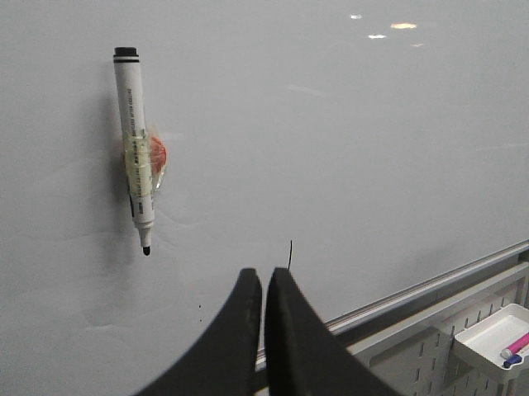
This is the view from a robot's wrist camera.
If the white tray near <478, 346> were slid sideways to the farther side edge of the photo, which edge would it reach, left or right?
left
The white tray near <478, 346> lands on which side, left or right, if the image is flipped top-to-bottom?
right
